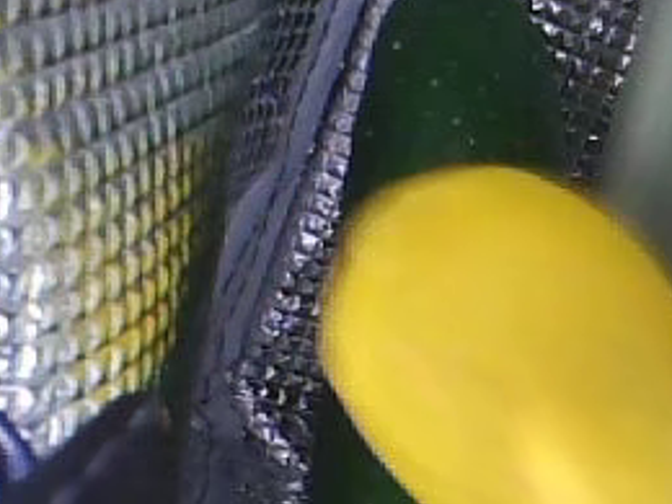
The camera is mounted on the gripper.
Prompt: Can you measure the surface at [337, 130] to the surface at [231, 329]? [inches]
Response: 2.0 in

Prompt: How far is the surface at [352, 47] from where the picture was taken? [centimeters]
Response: 26.3 cm

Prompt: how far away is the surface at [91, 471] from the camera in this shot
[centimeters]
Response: 10.2 cm

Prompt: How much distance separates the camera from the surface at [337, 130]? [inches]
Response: 10.6 in

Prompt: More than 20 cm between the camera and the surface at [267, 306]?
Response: Yes

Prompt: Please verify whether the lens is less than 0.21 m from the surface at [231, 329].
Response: No

